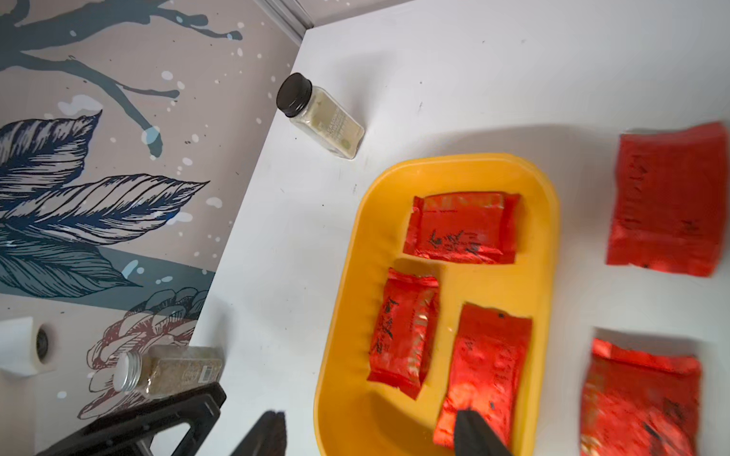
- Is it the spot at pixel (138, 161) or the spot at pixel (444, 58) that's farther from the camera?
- Of the spot at pixel (138, 161) and the spot at pixel (444, 58), the camera is farther from the spot at pixel (138, 161).
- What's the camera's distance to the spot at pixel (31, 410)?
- Looking through the camera, the spot at pixel (31, 410) is about 17.6 cm away.
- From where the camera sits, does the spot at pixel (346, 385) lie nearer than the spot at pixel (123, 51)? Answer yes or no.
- yes
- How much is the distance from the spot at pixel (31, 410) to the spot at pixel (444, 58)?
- The spot at pixel (31, 410) and the spot at pixel (444, 58) are 43.9 cm apart.
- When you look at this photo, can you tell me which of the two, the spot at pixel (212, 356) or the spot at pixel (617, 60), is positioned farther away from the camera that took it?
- As for the spot at pixel (212, 356) and the spot at pixel (617, 60), the farther away is the spot at pixel (212, 356).
